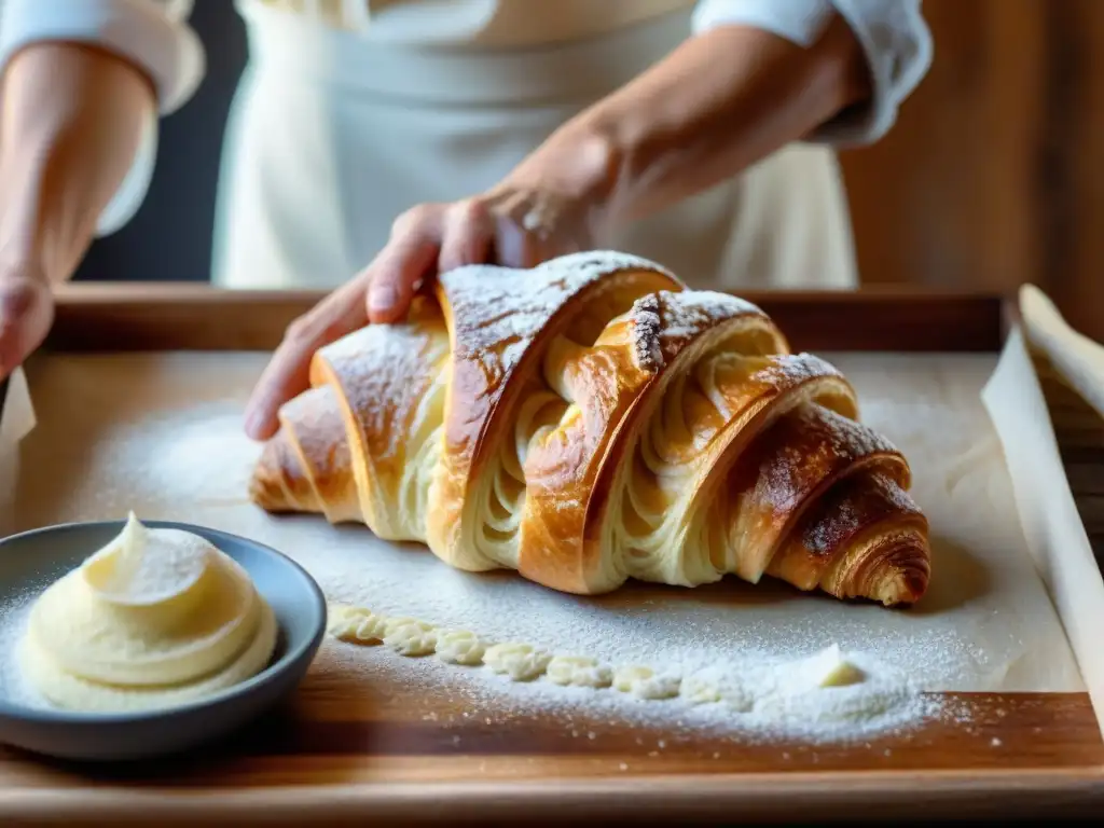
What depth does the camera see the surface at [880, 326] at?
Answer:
99.3 cm
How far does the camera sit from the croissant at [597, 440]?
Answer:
77.1 cm
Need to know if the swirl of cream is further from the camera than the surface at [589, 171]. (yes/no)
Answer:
No
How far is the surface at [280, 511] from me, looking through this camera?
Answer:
85.6 cm
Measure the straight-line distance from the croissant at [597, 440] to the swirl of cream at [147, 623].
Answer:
18.7 cm
